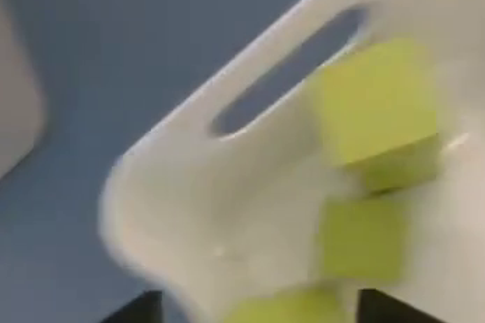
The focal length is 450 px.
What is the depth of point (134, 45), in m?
0.24
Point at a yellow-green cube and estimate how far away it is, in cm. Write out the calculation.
Position in the image: (372, 92)
Endpoints: (322, 135), (437, 102)
Apparent span = sqrt((437 - 322)^2 + (135 - 102)^2) = 120 px
Real span ≈ 3.0 cm
Depth = focal length * real span / apparent span = 450 * 3.0 / 120 = 11.2 cm
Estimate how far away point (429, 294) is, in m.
0.17
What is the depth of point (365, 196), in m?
0.18
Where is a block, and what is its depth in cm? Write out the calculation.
Position in the image: (362, 225)
Endpoints: (318, 235), (404, 242)
Apparent span = sqrt((404 - 318)^2 + (242 - 235)^2) = 86 px
Real span ≈ 3.0 cm
Depth = focal length * real span / apparent span = 450 * 3.0 / 86 = 15.7 cm
